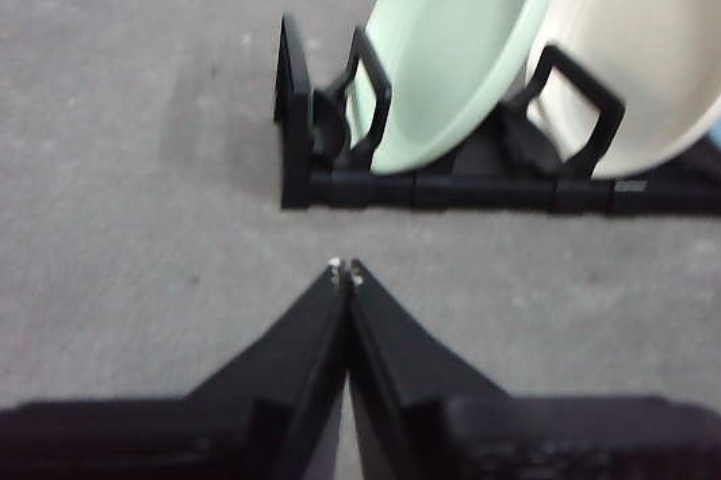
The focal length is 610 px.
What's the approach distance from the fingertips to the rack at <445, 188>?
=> I'd say 23 centimetres.
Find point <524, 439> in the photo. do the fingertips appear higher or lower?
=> The fingertips are higher in the photo.
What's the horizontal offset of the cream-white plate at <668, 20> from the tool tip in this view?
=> 21 centimetres to the right, roughly.
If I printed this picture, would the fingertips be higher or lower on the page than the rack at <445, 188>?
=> In the picture, the fingertips appear lower than the rack at <445, 188>.
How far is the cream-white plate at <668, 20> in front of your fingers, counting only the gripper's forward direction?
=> 30 centimetres in the pointing direction.
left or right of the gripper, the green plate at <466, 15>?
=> Going by the photo, right.
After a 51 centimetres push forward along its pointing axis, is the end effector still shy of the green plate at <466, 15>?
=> no
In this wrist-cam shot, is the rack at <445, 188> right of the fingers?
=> yes
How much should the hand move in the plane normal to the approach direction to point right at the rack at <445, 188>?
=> Move the gripper 6 centimetres to the right and 8 centimetres down.
